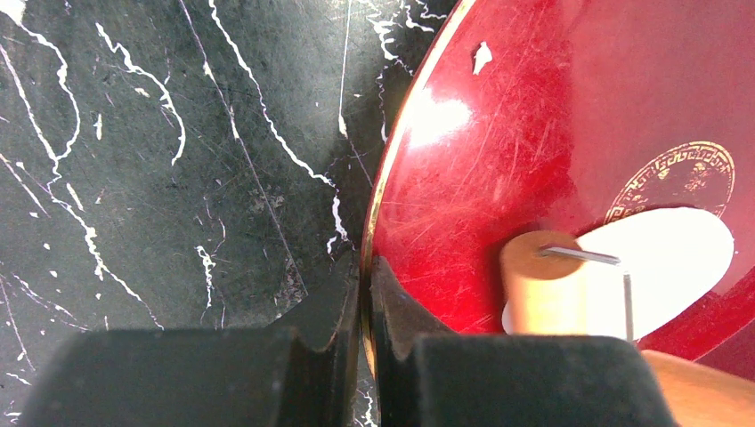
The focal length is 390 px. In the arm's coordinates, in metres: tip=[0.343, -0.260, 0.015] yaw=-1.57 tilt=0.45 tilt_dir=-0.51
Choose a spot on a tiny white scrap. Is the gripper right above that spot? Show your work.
Tiny white scrap: at (483, 57)
Going straight down, the gripper lands at: (363, 261)
Offset right in the picture ≈ 0.039 m
Offset up in the picture ≈ 0.074 m
Picture right, in the arm's axes = (cos(yaw), sin(yaw)) = (cos(-1.57), sin(-1.57)) = (0.001, -1.000)
Picture up, in the arm's axes = (-sin(yaw), cos(yaw)) = (1.000, 0.001)
Move = offset right × picture right + offset up × picture up = 0.039 × (0.001, -1.000) + 0.074 × (1.000, 0.001) = (0.074, -0.039) m
Target = tip + move = (0.343, -0.260) + (0.074, -0.039) = (0.417, -0.299) m
Distance to move = √(0.074² + (-0.039)²) = 0.084 m
Lined up (within 0.02 m)? 0.084 ≥ 0.02, so no
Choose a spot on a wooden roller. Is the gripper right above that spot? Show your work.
Wooden roller: at (709, 395)
Going straight down, the gripper lands at: (363, 261)
Offset right in the picture ≈ 0.103 m
Offset up in the picture ≈ -0.026 m
Picture right, in the arm's axes = (cos(yaw), sin(yaw)) = (cos(-1.57), sin(-1.57)) = (0.001, -1.000)
Picture up, in the arm's axes = (-sin(yaw), cos(yaw)) = (1.000, 0.001)
Move = offset right × picture right + offset up × picture up = 0.103 × (0.001, -1.000) + (-0.026) × (1.000, 0.001) = (-0.026, -0.103) m
Target = tip + move = (0.343, -0.260) + (-0.026, -0.103) = (0.317, -0.363) m
Distance to move = √((-0.026)² + (-0.103)²) = 0.106 m
Lined up (within 0.02 m)? 0.106 ≥ 0.02, so no
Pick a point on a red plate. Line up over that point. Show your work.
Red plate: at (596, 129)
Going straight down, the gripper lands at: (363, 261)
Offset right in the picture ≈ 0.090 m
Offset up in the picture ≈ 0.047 m
Picture right, in the arm's axes = (cos(yaw), sin(yaw)) = (cos(-1.57), sin(-1.57)) = (0.001, -1.000)
Picture up, in the arm's axes = (-sin(yaw), cos(yaw)) = (1.000, 0.001)
Move = offset right × picture right + offset up × picture up = 0.090 × (0.001, -1.000) + 0.047 × (1.000, 0.001) = (0.047, -0.090) m
Target = tip + move = (0.343, -0.260) + (0.047, -0.090) = (0.390, -0.350) m
Distance to move = √(0.047² + (-0.090)²) = 0.102 m
Lined up before the move (within 0.02 m)? 0.102 ≥ 0.02, so no
